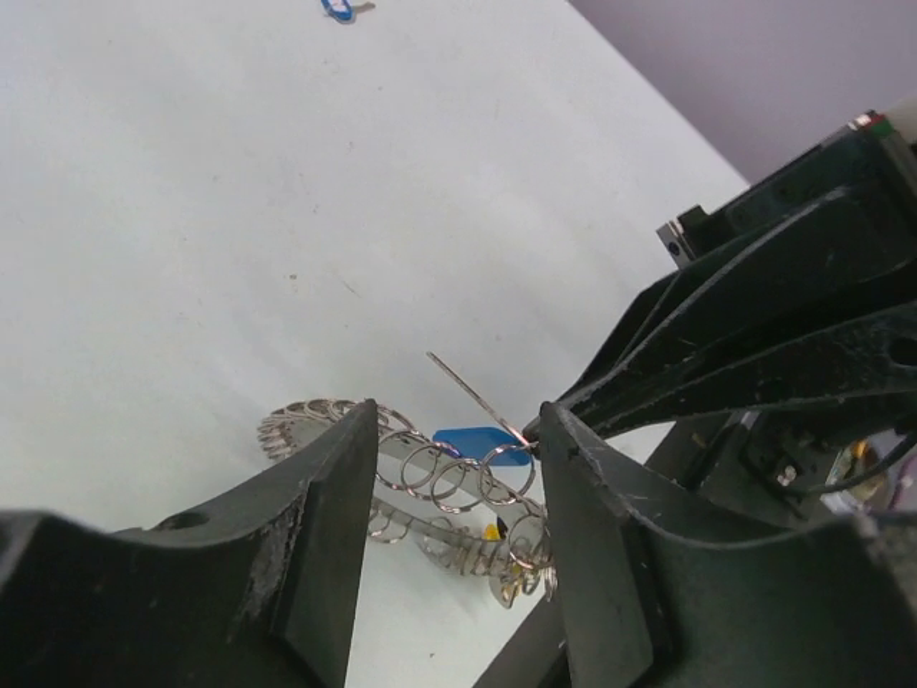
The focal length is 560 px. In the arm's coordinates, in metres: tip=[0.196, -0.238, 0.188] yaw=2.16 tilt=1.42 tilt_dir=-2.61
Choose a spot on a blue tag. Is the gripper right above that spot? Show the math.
Blue tag: pixel (476, 443)
Spot straight below the gripper: (335, 543)
Error right in the picture ≈ 0.029 m
Error up in the picture ≈ 0.015 m
Picture right, in the arm's axes = (cos(yaw), sin(yaw)) = (cos(2.16), sin(2.16)) = (-0.556, 0.831)
Picture up, in the arm's axes = (-sin(yaw), cos(yaw)) = (-0.831, -0.556)
Move = error right * picture right + error up * picture up = 0.029 * (-0.556, 0.831) + 0.015 * (-0.831, -0.556) = (-0.029, 0.016) m
Goal = tip + move = (0.196, -0.238) + (-0.029, 0.016) = (0.167, -0.222) m
Distance to move = sqrt((-0.029)^2 + 0.016^2) = 0.033 m
Lined up (within 0.02 m)? 0.033 >= 0.02, so no
